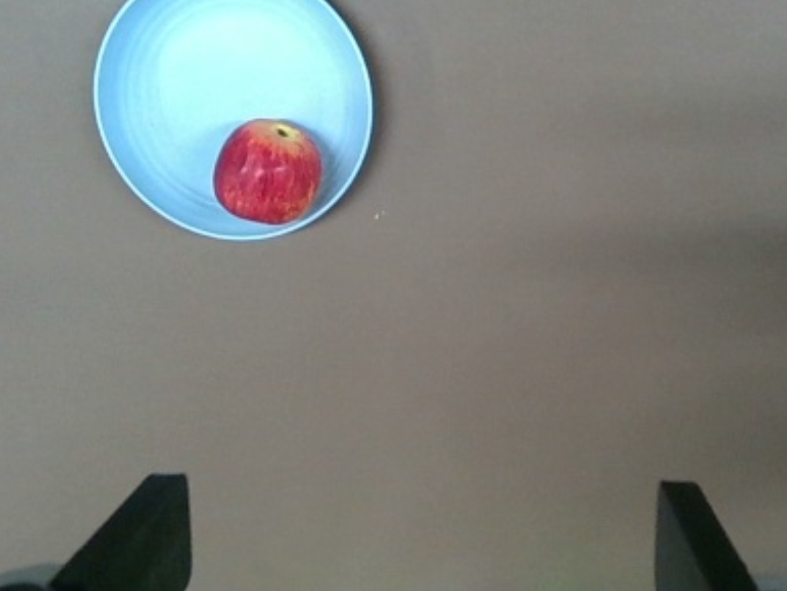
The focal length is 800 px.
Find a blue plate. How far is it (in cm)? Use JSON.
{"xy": [225, 43], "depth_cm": 57.0}
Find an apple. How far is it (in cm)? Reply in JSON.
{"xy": [270, 162], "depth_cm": 53.5}
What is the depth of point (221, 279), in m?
0.621
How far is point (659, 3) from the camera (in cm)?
57.2
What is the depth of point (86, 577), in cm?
11.5
